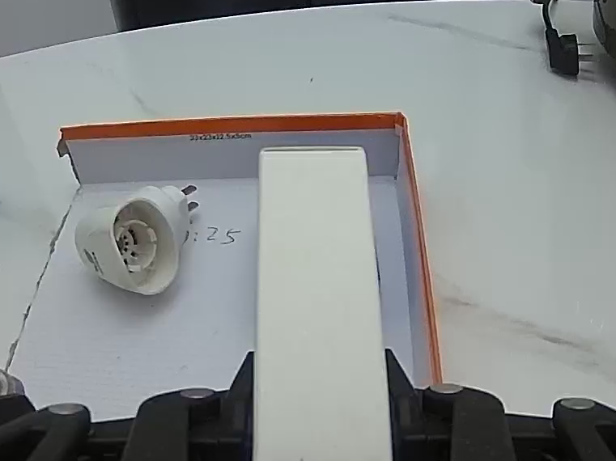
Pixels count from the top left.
If the camera pans steadily, which direction, left or right, keeps the white plug adapter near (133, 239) in view the longest?
(A) left (B) right

(A) left

Would shoving the white plug adapter rightward bring it closer to the middle of the picture?
(A) no (B) yes

(B) yes

